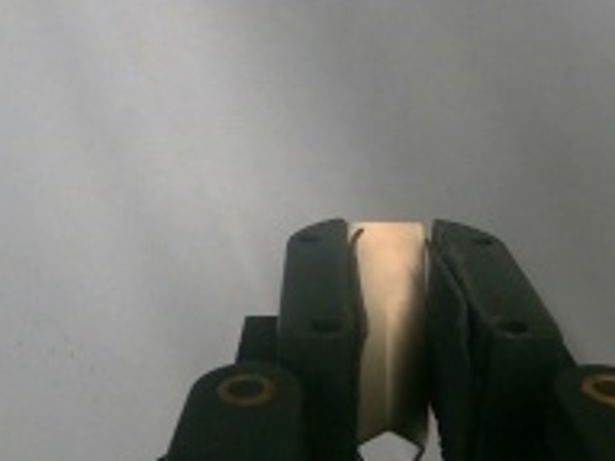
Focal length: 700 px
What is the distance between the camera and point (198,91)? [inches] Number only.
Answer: 6.0
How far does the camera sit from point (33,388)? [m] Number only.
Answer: 0.140
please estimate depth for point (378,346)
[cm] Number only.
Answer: 9.5
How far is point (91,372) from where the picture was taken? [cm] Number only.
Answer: 14.0
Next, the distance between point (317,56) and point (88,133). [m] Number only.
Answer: 0.052
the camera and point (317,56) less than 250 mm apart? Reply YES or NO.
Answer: YES
